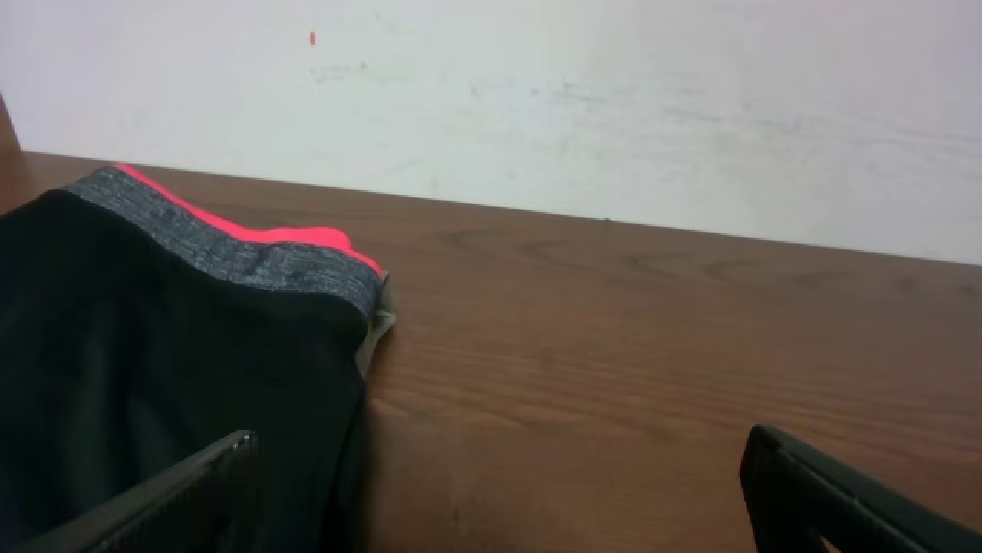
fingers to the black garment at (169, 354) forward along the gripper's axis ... 10.3 centimeters.
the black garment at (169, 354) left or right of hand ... Left.
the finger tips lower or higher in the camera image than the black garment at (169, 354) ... Lower.
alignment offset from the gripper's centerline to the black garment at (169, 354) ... Left: 13.7 centimeters, then down: 4.9 centimeters.
